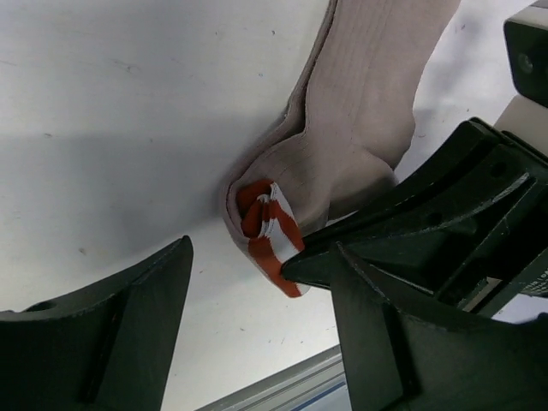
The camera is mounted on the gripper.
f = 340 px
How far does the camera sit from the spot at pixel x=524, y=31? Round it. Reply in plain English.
Approximately 15 centimetres.
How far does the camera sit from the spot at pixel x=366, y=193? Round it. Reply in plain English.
Approximately 21 centimetres.
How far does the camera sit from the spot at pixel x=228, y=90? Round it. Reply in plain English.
Approximately 14 centimetres.
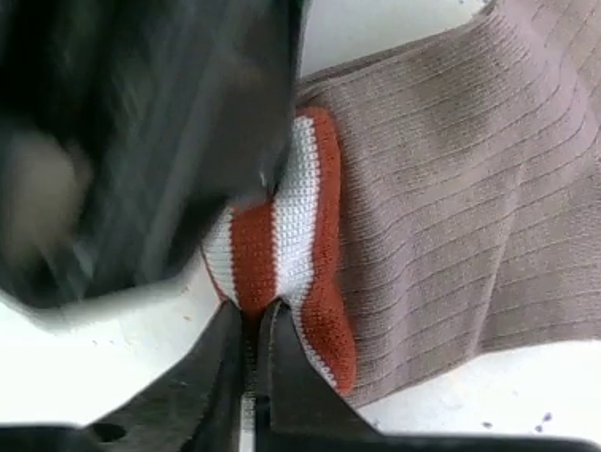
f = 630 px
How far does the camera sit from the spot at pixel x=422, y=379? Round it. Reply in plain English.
Approximately 16 centimetres.
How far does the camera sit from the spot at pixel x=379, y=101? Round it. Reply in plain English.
Approximately 15 centimetres.
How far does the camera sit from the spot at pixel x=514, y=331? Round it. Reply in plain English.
Approximately 16 centimetres.
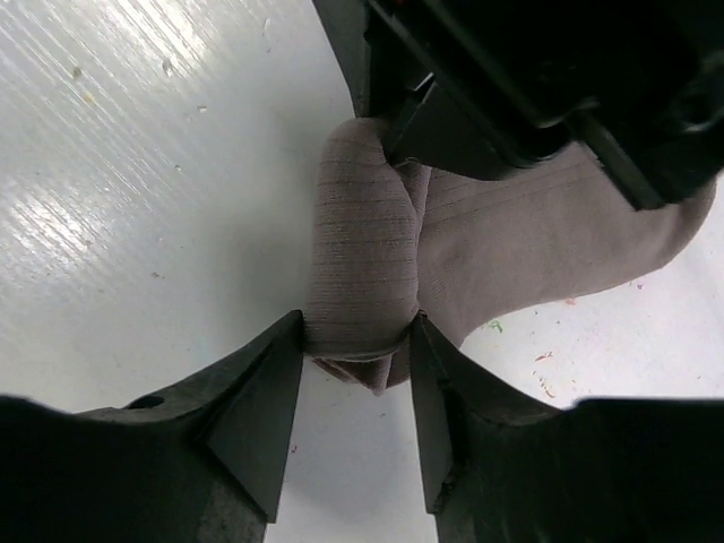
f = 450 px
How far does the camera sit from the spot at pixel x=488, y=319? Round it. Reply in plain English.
Approximately 18 centimetres.
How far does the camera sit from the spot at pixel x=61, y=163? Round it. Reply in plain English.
Approximately 13 centimetres.
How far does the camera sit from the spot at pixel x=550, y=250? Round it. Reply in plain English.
Approximately 19 centimetres.
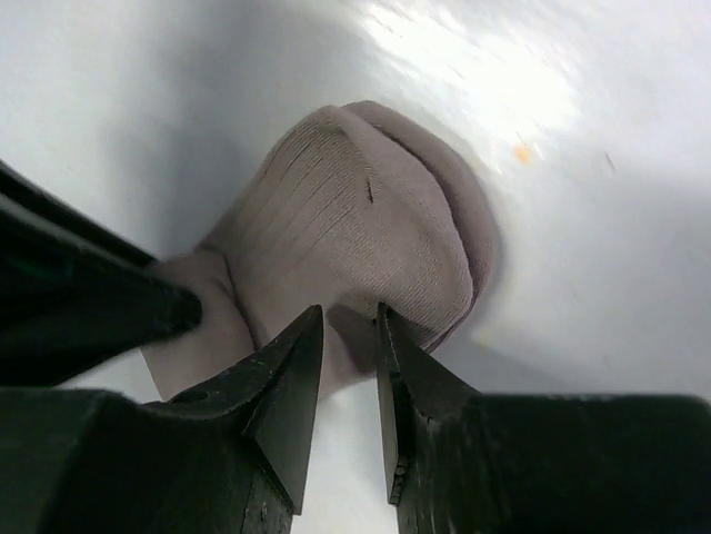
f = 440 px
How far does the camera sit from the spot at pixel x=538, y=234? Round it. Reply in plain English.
Approximately 12 centimetres.
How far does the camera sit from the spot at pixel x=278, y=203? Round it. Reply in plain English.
Approximately 16 centimetres.
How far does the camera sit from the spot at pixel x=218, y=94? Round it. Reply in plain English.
Approximately 16 centimetres.
